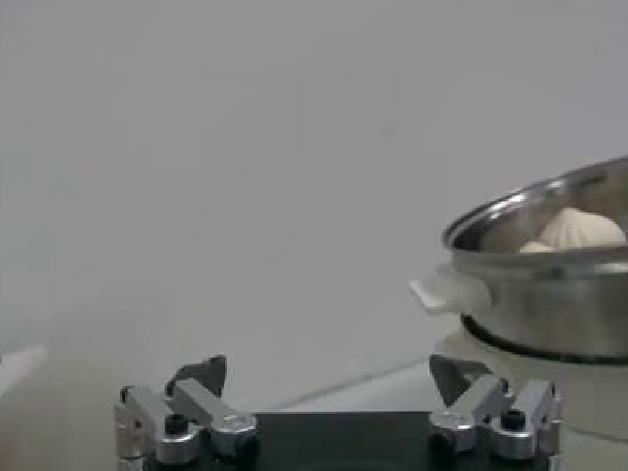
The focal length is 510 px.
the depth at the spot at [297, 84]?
66.1 cm.
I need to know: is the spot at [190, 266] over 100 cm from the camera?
No.
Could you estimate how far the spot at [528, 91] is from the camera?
68.2 cm.
